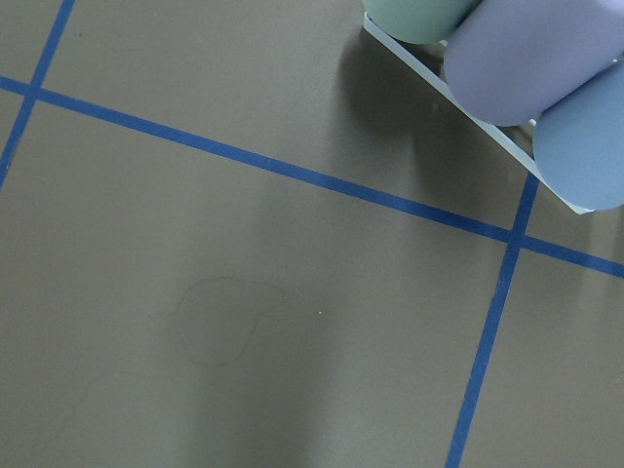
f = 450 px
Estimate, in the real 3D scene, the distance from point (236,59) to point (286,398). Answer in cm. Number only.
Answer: 27.0
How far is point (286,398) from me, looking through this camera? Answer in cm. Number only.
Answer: 34.1
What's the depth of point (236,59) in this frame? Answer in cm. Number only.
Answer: 36.5
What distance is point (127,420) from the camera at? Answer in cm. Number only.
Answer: 34.2
